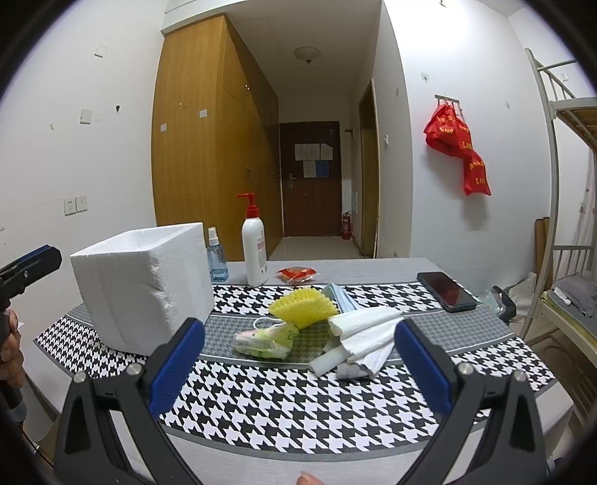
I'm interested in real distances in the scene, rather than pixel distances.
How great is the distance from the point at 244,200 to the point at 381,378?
2.020 metres

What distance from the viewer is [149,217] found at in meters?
1.490

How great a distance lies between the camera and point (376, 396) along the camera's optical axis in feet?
0.678

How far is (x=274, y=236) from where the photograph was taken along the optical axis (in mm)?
3395

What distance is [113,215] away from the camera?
1.094 meters

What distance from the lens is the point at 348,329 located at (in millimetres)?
268

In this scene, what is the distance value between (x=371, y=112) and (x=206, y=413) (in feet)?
9.904

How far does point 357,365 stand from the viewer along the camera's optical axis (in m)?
0.238

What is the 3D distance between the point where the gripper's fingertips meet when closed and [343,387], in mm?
159

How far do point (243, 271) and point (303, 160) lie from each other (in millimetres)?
3558

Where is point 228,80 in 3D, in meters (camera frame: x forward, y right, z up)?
(1.394, -0.573, 1.412)

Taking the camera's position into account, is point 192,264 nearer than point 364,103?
Yes

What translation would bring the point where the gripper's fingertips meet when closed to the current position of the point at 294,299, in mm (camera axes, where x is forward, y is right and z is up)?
(123, -6, -14)

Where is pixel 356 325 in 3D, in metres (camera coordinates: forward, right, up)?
(0.275, 0.073, -0.091)

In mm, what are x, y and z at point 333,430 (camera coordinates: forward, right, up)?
(170, 33, -170)

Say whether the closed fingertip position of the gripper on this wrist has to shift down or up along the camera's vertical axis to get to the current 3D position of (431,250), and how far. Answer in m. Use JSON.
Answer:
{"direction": "up", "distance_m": 0.062}

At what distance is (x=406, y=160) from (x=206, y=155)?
135.6 centimetres

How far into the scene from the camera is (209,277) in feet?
1.303

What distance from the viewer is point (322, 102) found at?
337.8cm

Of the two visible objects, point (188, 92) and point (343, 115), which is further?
point (343, 115)

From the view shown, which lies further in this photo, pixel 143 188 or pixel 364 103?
pixel 364 103

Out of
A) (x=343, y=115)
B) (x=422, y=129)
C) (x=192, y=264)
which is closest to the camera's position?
(x=192, y=264)

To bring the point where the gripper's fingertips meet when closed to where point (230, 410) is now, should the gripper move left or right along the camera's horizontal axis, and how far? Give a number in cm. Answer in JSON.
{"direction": "left", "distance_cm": 7.5}

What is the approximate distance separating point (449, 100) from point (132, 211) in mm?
2311

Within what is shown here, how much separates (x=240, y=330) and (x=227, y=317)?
5.0 centimetres

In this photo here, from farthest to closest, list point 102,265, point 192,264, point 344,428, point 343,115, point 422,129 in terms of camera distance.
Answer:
1. point 343,115
2. point 422,129
3. point 192,264
4. point 102,265
5. point 344,428

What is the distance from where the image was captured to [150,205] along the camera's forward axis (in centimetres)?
149.0
